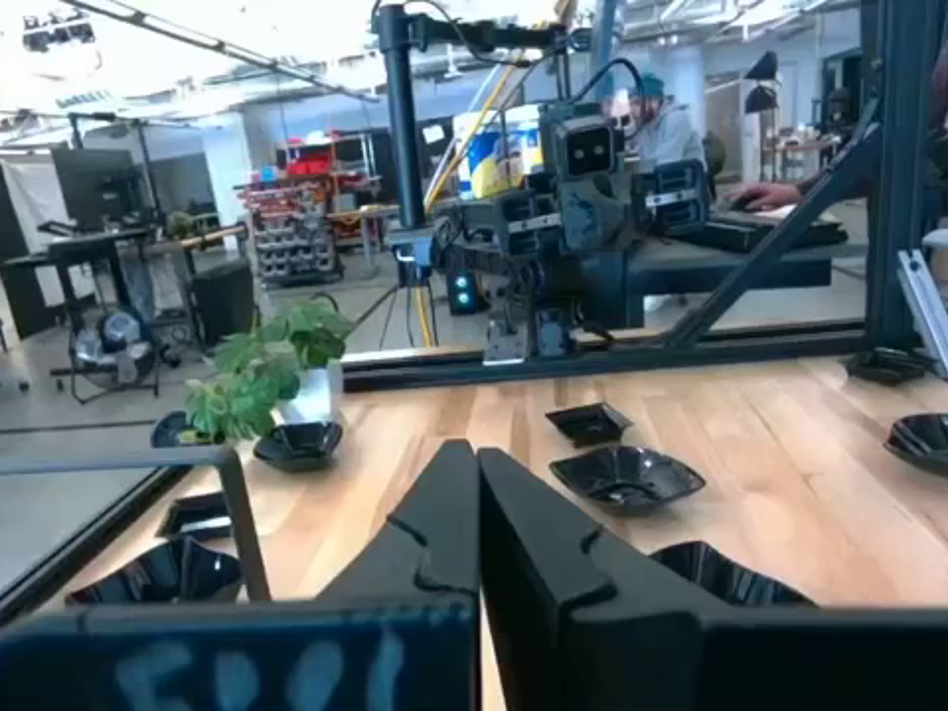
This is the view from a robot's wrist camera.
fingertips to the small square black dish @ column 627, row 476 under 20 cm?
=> No.
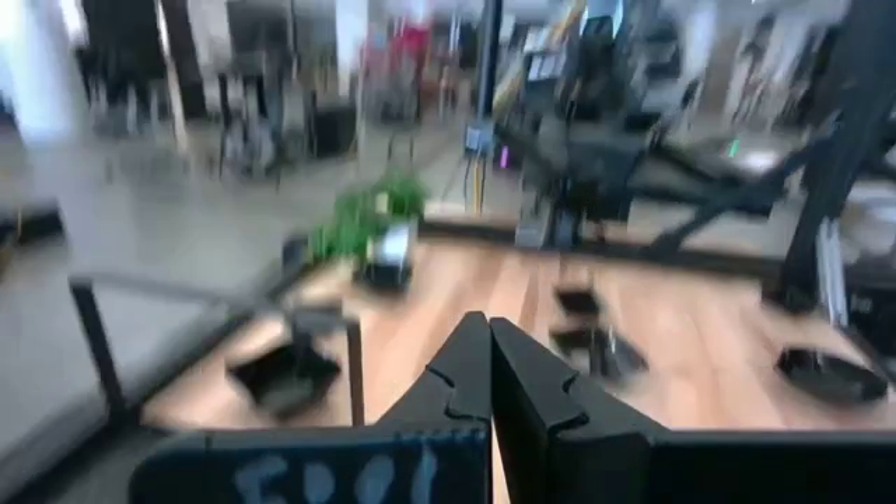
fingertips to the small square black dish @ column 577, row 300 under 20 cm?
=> No.
